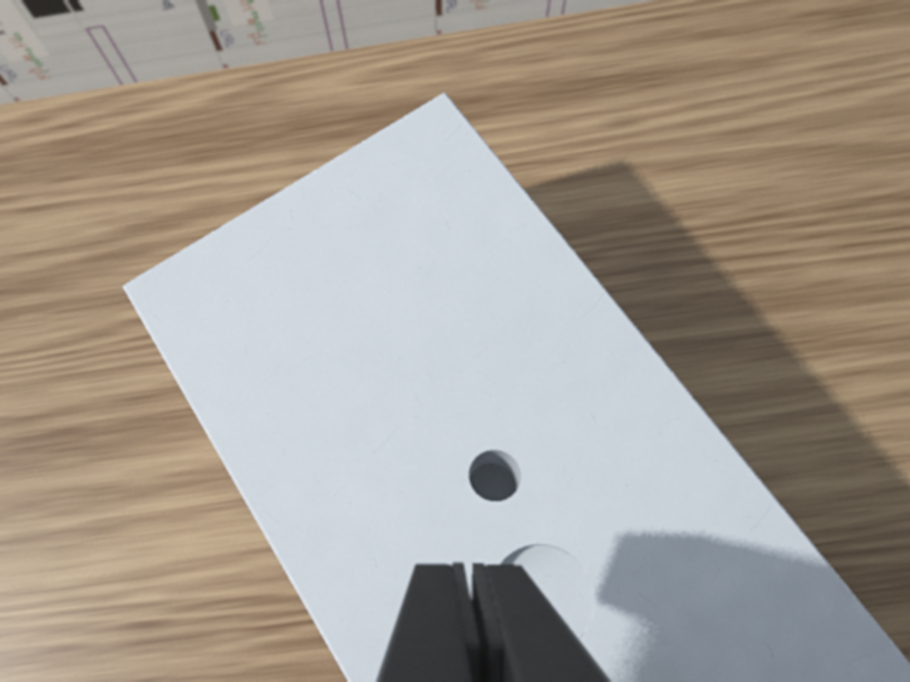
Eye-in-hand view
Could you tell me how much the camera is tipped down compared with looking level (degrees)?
71
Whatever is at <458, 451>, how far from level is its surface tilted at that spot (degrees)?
0
